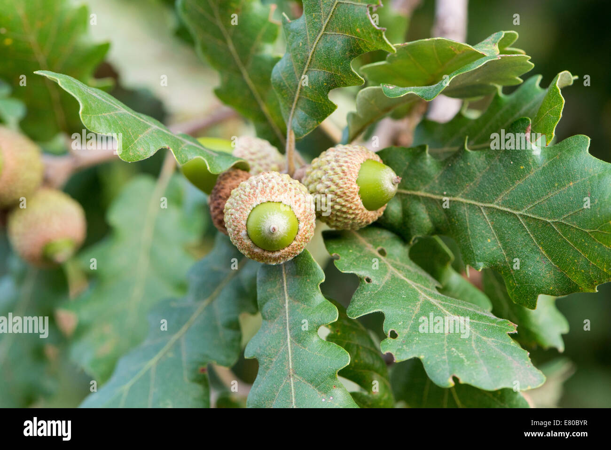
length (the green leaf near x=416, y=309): 49 mm
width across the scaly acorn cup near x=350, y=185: 17 mm
